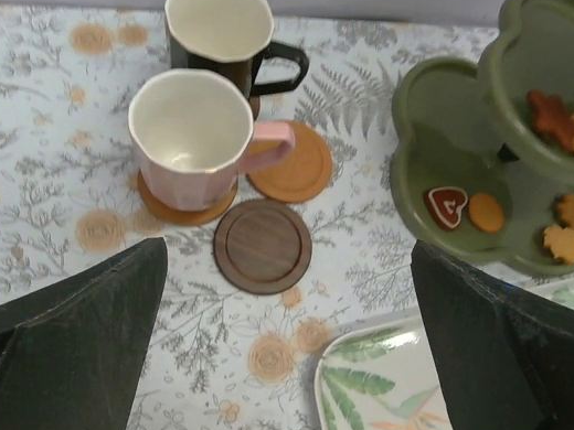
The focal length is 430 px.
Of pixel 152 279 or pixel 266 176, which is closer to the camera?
pixel 152 279

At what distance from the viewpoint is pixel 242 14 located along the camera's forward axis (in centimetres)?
34.9

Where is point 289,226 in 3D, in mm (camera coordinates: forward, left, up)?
(406, -3, -10)

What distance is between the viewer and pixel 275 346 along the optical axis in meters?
0.374

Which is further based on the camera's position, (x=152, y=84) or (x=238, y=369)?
(x=238, y=369)

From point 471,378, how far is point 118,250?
32.8 centimetres

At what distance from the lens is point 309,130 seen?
443 millimetres

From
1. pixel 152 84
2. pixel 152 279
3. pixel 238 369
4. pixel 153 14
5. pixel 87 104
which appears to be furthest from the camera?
pixel 153 14

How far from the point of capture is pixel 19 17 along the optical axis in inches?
16.58

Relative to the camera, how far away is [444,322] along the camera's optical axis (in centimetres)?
12.0

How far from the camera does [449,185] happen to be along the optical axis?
1.507 feet

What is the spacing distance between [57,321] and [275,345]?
1.006 ft

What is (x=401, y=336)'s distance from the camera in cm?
39.6

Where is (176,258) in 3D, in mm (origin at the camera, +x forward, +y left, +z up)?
(380, 96, -38)

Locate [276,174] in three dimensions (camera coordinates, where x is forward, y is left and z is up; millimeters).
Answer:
(419, 10, 39)

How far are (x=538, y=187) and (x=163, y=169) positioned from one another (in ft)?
1.371

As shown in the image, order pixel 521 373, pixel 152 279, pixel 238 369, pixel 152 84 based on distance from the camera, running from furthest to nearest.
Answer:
1. pixel 238 369
2. pixel 152 84
3. pixel 152 279
4. pixel 521 373

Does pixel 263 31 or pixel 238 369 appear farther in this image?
pixel 238 369

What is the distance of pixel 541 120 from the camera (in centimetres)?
30.8

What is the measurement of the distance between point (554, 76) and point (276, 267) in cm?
28.9

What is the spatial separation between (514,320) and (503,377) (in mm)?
13

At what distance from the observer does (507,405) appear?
0.279ft

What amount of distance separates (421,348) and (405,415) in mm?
58
